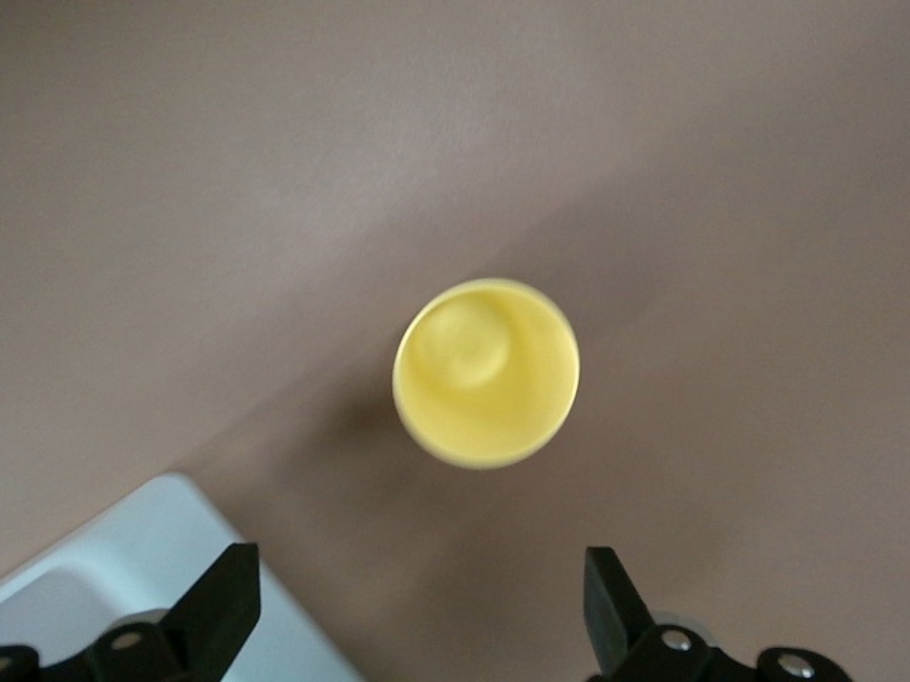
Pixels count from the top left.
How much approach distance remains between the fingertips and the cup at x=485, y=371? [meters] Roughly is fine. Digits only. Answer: 0.15
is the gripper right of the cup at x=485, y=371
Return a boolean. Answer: false
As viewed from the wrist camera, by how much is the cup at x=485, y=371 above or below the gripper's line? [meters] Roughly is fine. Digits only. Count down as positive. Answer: -0.04
